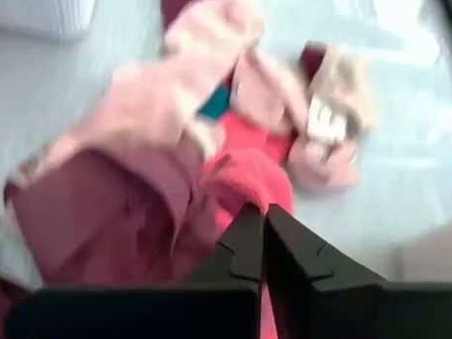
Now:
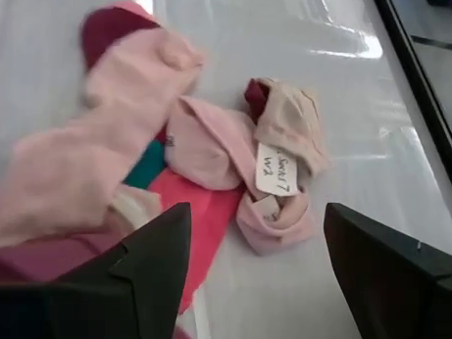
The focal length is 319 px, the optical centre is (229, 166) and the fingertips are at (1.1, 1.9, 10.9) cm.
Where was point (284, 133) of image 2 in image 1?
[335, 91]
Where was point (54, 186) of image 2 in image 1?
[142, 110]
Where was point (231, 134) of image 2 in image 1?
[287, 88]
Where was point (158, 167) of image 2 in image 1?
[224, 107]
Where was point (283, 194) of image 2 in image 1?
[332, 141]
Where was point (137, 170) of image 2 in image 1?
[207, 107]
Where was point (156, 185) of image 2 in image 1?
[221, 122]
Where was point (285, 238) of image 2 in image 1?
[333, 178]
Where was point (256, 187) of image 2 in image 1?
[308, 132]
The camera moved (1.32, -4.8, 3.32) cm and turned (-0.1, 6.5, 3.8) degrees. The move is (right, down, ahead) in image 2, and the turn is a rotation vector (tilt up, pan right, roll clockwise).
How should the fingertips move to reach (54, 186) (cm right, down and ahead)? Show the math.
Same point in image 1: (142, 110)
Lens distortion: small
With the camera's turn undone = (142, 110) rotated by (0.1, -6.5, -3.8) degrees = (98, 115)
Disparity in y = 115 - 186 = -71 px
Pixels from centre = 115 - 166 = -51 px
Depth = (focal length · move down - pixels from centre · move ahead) / disparity = (319 · (-4.8) - (-51) · 3.32) / (-71) = (-1531.2 - (-169.32)) / (-71) = -1361.88 / (-71) = 19.2 cm
Right of the camera = (x - centre x) · depth / focal length = (54 - 229) · 19.2 / 319 = -10.5 cm
Down from the camera = (y - centre y) · depth / focal length = (186 - 166) · 19.2 / 319 = 1.2 cm
From the fingertips = (right, down, depth) - fingertips = (-10.5, 1.2, 19.2) - (1.1, 1.9, 10.9) = (-11.6, -0.7, 8.3) cm
Between the fingers? no
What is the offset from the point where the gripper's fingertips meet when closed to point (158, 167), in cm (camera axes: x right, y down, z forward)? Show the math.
Same point in image 1: (224, 107)
Lens distortion: small
With the camera's turn undone = (224, 107) rotated by (0.1, -6.5, -3.8) degrees = (184, 108)
Disparity in y = 108 - 167 = -59 px
Pixels from centre = 108 - 166 = -58 px
Depth = (focal length · move down - pixels from centre · move ahead) / disparity = (319 · (-4.8) - (-58) · 3.32) / (-59) = (-1531.2 - (-192.56)) / (-59) = -1338.64 / (-59) = 22.7 cm
Right of the camera = (x - centre x) · depth / focal length = (158 - 229) · 22.7 / 319 = -5.1 cm
Down from the camera = (y - centre y) · depth / focal length = (167 - 166) · 22.7 / 319 = 0.1 cm
From the fingertips = (right, down, depth) - fingertips = (-5.1, 0.1, 22.7) - (1.1, 1.9, 10.9) = (-6.2, -1.8, 11.8) cm
Between the fingers? no
